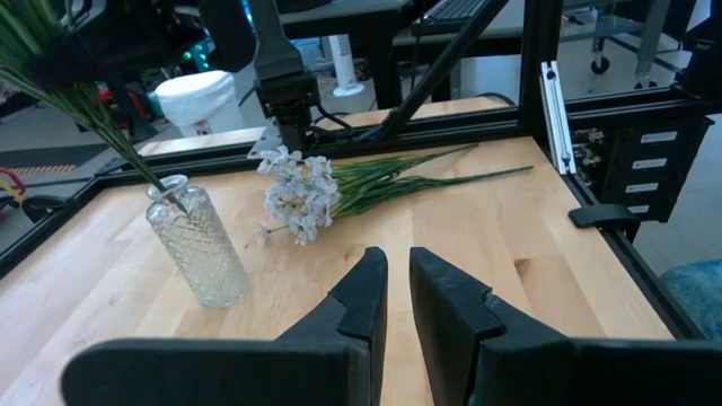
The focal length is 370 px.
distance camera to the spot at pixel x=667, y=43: 108.8 in
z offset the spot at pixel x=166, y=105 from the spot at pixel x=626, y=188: 62.4 in
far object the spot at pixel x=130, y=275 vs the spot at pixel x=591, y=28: the spot at pixel x=591, y=28
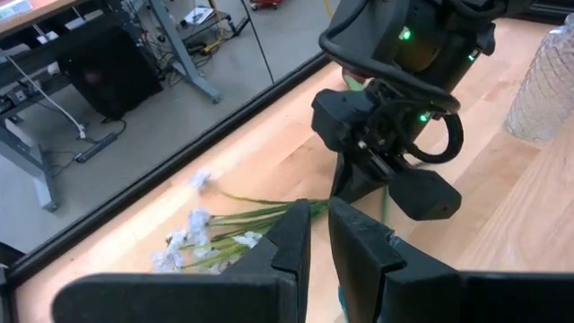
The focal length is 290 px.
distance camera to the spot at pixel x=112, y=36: 80.0 in
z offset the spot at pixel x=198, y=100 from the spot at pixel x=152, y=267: 72.6 in
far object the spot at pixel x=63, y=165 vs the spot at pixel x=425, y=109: the spot at pixel x=63, y=165
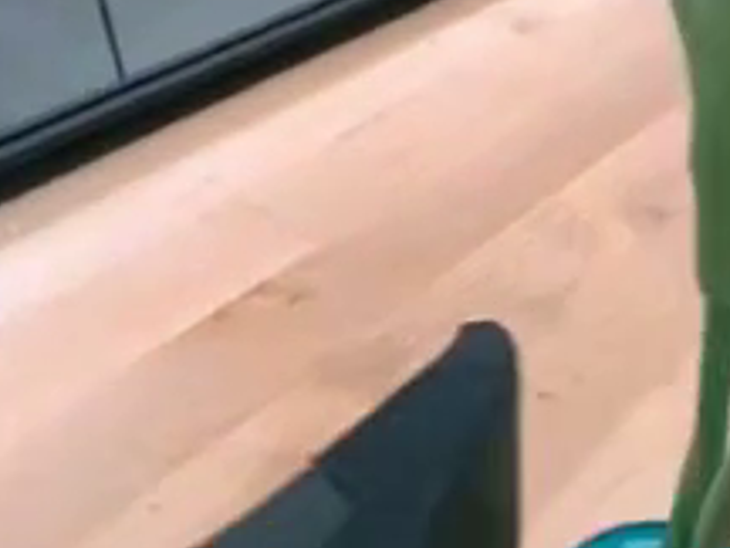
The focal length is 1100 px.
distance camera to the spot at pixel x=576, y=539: 12.5 in
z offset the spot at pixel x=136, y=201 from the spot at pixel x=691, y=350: 3.3 in
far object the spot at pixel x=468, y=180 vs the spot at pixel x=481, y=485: the spot at pixel x=468, y=180
